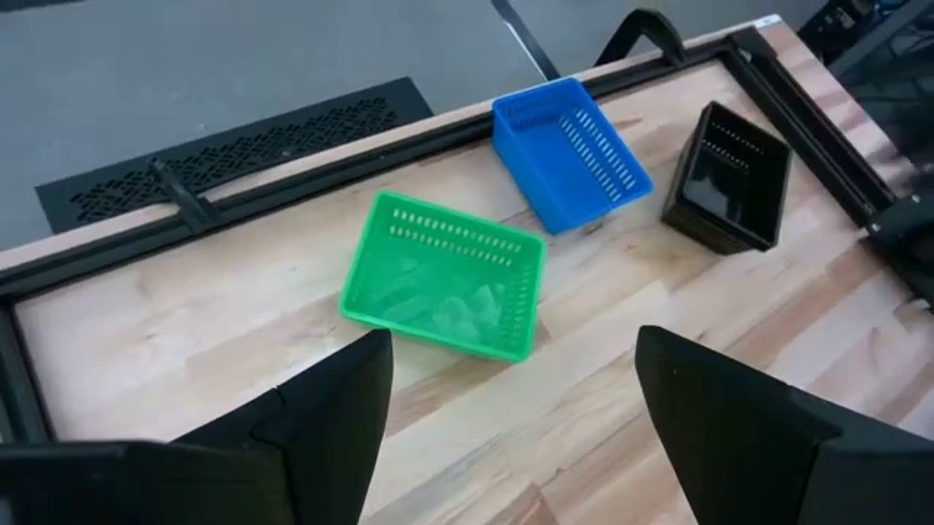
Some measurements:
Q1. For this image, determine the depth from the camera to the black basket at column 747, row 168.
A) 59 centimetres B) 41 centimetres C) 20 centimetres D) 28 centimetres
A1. A) 59 centimetres

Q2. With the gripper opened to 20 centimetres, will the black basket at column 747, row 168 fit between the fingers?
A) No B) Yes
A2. B) Yes

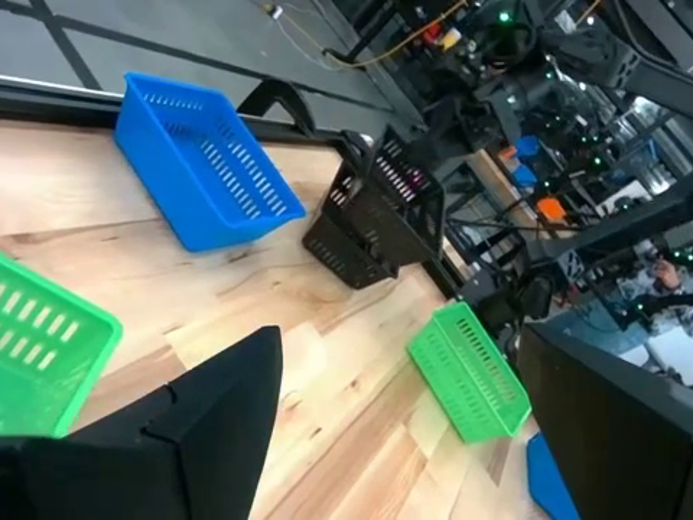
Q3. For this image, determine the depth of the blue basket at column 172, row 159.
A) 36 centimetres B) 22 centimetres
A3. A) 36 centimetres

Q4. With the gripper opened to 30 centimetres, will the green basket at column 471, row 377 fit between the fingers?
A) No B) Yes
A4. B) Yes

